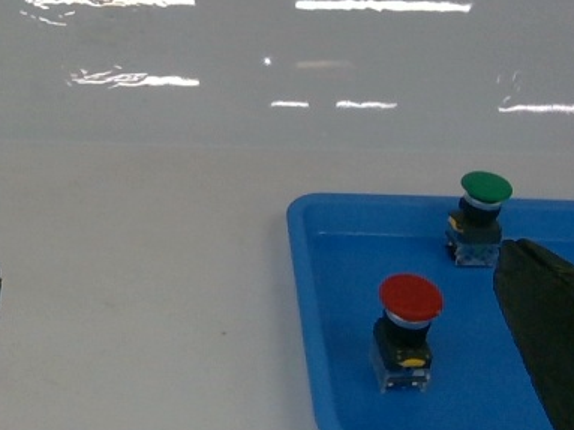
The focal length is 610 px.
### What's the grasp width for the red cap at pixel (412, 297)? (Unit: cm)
Approximately 3.8 centimeters.

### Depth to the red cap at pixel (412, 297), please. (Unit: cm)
Its depth is about 37.7 centimeters.

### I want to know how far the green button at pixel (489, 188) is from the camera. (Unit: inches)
It's about 19.1 inches away.

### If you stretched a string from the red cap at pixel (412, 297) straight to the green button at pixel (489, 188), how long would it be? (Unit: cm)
roughly 15.8 centimeters

